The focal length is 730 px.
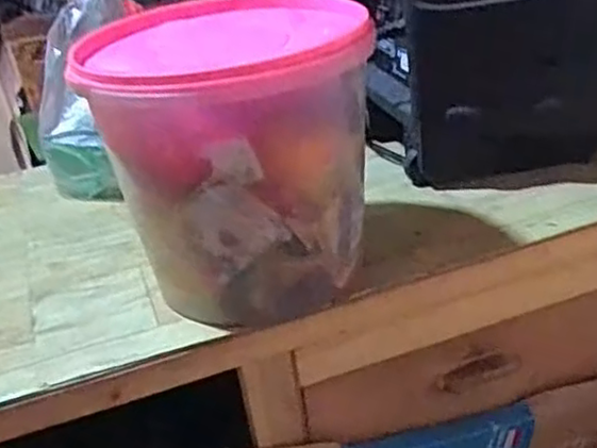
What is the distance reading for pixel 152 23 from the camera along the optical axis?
28.42 inches

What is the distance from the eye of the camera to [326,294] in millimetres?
679

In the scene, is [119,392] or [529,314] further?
[529,314]

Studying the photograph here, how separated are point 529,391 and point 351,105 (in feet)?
1.385

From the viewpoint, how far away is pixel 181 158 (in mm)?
591

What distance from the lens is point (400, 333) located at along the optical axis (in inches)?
28.86

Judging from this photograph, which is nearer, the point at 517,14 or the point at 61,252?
the point at 517,14

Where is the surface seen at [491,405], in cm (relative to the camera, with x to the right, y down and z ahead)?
(22.4, 21.1, 81.4)

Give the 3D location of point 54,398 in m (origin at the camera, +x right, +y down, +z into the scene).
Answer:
(-0.211, 0.153, 0.636)

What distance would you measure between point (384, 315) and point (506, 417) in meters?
0.235

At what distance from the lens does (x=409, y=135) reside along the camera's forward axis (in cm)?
88.2

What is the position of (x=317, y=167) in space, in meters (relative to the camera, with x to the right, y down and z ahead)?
(0.018, -0.047, 0.635)

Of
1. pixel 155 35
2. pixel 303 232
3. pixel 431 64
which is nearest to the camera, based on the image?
pixel 303 232

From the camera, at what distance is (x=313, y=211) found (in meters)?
0.646

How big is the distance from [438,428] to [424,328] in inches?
5.52

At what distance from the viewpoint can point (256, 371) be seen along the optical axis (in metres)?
0.699

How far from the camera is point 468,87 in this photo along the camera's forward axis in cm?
81.3

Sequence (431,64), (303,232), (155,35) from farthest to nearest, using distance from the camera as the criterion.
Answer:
(431,64) → (155,35) → (303,232)

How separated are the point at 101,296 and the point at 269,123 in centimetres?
28.9

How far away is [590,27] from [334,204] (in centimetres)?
37.1

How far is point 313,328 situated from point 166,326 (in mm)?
139

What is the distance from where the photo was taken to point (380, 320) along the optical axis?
2.356 ft
